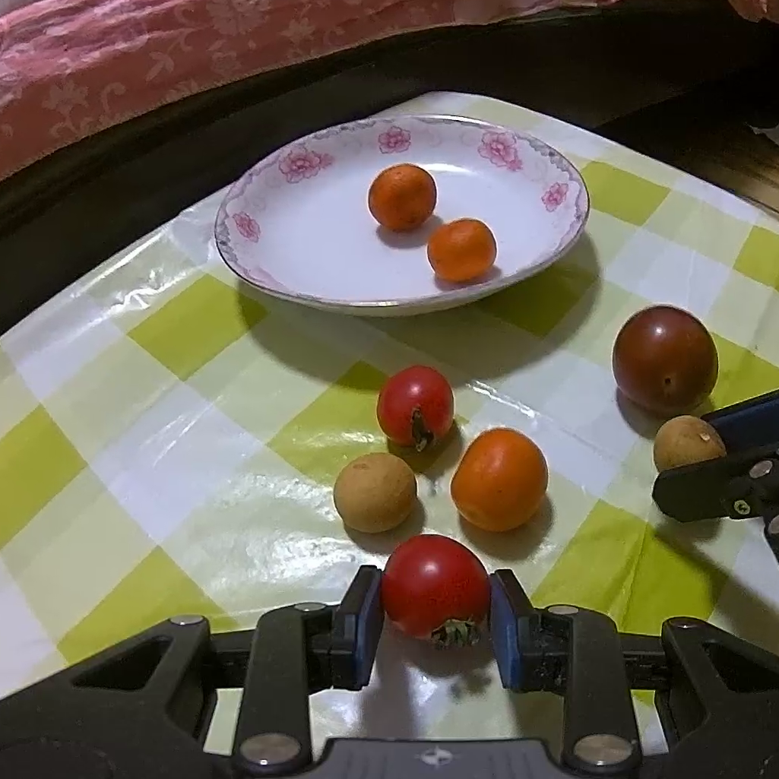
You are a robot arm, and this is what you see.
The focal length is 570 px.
Query: Check whether the width of the orange fruit is under 4 centimeters. Write 1 for yes and 0 for no.
Result: 1
Query: How far off is the dark plum from whoever took this picture? I need it in centimetres. No need to be exact.
Result: 19 centimeters
Query: How do the pink quilt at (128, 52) and the orange fruit compare, which is closer to the camera?
Result: The orange fruit
Query: Tell me the distance from the camera to the white flowered plate. I need it in centimetres. No need to be exact.
Result: 26 centimeters
Query: What's the z-distance of the red tomato from the camera? I need it in centimetres. No need to be exact.
Result: 14 centimeters
